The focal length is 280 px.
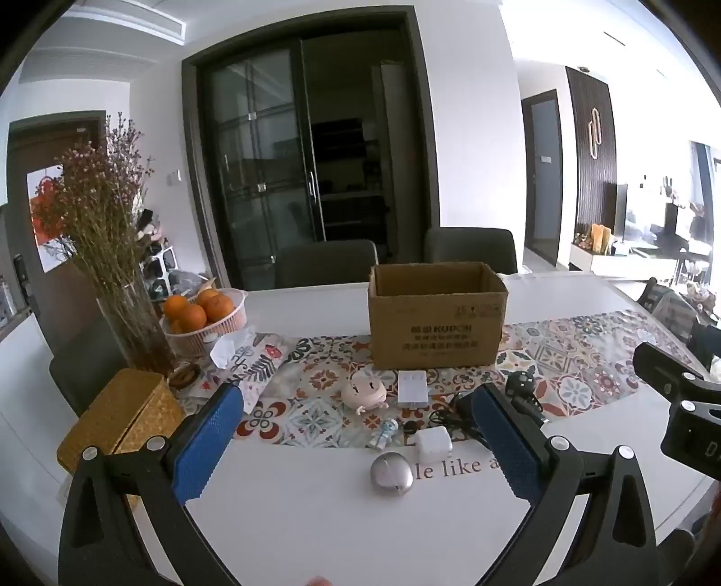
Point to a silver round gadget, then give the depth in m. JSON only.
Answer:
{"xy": [391, 473], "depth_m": 0.291}

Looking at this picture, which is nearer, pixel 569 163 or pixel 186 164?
pixel 186 164

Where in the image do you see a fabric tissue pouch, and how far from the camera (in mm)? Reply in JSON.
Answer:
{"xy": [253, 361], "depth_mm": 472}

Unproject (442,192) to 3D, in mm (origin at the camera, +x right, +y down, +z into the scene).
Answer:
(496, -667, 1474)

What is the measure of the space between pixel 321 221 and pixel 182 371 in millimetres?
1391

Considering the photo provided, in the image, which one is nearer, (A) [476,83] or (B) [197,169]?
(A) [476,83]

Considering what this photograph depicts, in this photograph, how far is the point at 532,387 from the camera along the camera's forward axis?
0.376m

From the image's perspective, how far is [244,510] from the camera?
0.271 m

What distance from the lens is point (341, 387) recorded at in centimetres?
47.5

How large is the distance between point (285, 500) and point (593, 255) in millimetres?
2909

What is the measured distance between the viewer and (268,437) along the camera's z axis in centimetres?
38.6

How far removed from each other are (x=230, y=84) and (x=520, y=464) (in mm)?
2143

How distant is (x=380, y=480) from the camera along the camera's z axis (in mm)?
289

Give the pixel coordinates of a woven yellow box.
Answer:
(122, 419)

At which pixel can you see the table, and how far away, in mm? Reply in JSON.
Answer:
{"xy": [361, 519], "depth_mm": 262}

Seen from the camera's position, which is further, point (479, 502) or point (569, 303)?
point (569, 303)

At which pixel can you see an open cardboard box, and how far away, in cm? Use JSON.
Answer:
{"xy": [436, 315], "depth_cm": 43.3}

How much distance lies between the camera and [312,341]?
619 millimetres

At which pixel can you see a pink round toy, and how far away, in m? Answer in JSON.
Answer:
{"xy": [364, 392], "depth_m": 0.413}

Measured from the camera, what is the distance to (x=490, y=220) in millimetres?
1532

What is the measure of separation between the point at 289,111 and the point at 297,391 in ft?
5.485

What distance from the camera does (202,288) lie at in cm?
170.0

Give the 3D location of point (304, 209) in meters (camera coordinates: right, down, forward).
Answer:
(-0.340, -0.624, 1.691)
